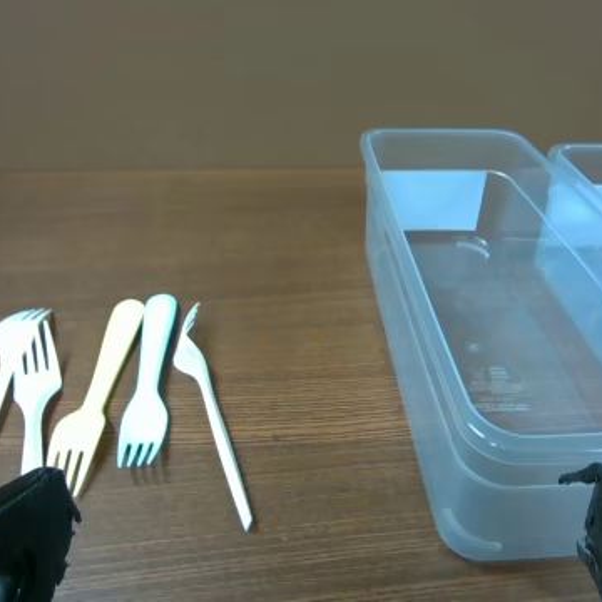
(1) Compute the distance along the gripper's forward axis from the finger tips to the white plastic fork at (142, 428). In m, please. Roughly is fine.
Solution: ~0.17 metres
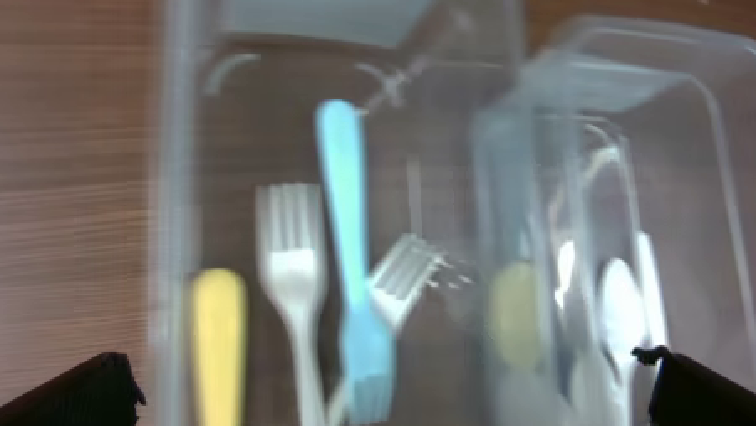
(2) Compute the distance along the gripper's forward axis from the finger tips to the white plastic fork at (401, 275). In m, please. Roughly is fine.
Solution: ~0.17 metres
